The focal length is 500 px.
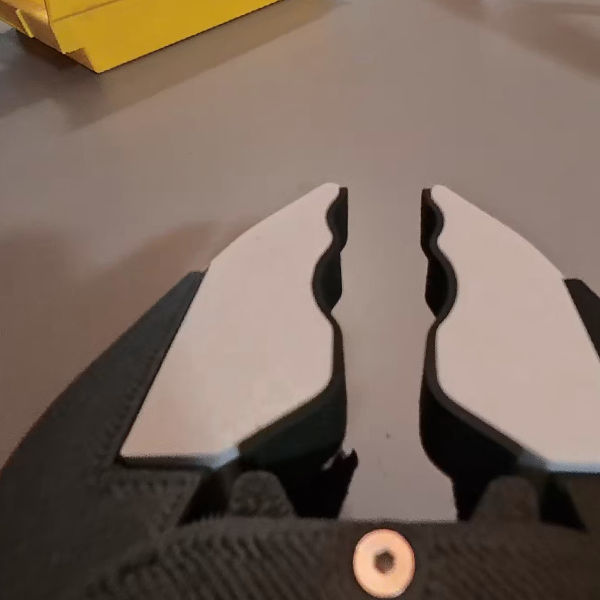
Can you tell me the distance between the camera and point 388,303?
0.23 metres

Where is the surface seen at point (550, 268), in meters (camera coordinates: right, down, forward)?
(0.050, -0.007, 0.091)

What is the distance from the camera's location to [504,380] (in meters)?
0.07

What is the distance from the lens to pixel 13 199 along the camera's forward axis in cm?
32.9

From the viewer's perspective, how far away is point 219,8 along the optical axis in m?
0.45

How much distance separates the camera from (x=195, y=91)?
38.4 cm

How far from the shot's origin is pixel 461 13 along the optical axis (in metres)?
0.41

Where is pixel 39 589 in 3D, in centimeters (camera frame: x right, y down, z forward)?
(-2.5, 2.8, 6.3)

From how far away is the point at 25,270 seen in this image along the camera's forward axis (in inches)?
11.21

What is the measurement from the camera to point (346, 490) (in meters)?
0.18

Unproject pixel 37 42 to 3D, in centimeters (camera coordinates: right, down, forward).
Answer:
(-24.2, -24.9, 48.8)

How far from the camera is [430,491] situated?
0.576 ft
